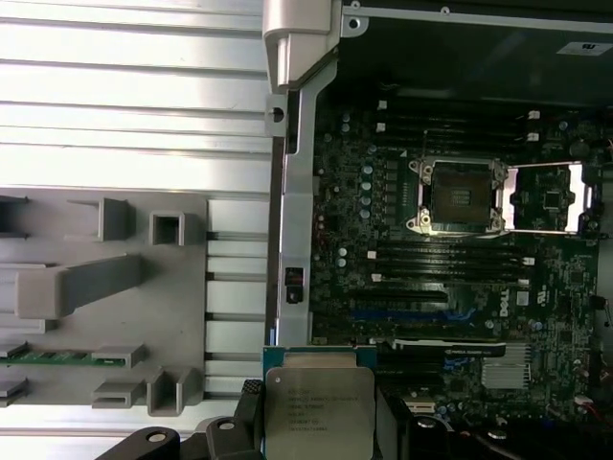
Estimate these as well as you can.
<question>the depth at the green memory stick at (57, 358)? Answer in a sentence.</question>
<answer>Looking through the camera, the green memory stick at (57, 358) is about 34.2 centimetres away.</answer>
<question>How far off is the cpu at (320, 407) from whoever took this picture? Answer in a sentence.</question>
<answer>Relative to the camera, the cpu at (320, 407) sits at a depth of 13.9 centimetres.</answer>
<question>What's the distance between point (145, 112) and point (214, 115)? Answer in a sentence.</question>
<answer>A straight line from point (145, 112) to point (214, 115) would be 6.7 centimetres long.</answer>
